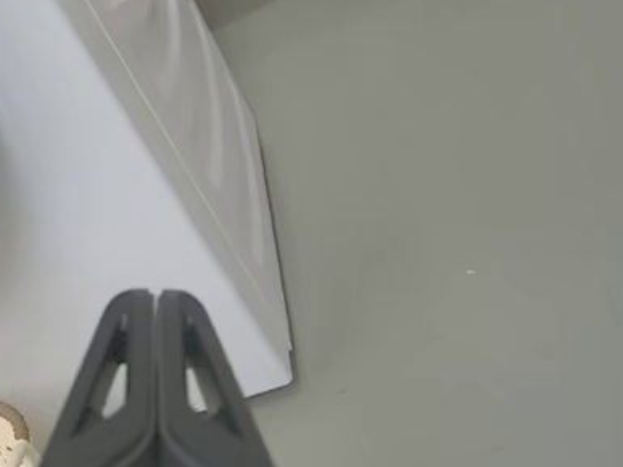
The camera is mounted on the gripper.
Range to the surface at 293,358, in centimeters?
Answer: It's 67.3 cm away.
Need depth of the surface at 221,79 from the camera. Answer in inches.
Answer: Maybe 29.9 in.
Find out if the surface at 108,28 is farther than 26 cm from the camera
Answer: yes
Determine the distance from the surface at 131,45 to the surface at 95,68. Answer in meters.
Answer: Just about 0.078 m.
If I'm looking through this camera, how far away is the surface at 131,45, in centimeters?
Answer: Somewhere near 50.8 cm.
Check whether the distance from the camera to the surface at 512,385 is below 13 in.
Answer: no
